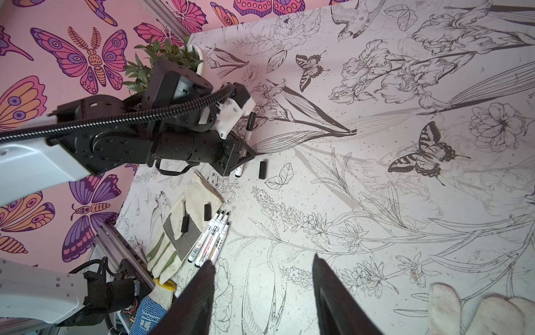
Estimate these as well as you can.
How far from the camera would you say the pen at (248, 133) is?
41.8 centimetres

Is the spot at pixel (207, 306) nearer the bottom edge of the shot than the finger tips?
Yes

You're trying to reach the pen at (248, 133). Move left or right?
Left

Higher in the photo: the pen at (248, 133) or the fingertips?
The pen at (248, 133)

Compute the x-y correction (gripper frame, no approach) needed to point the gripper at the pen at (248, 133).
Left: 2.7 centimetres and down: 4.6 centimetres

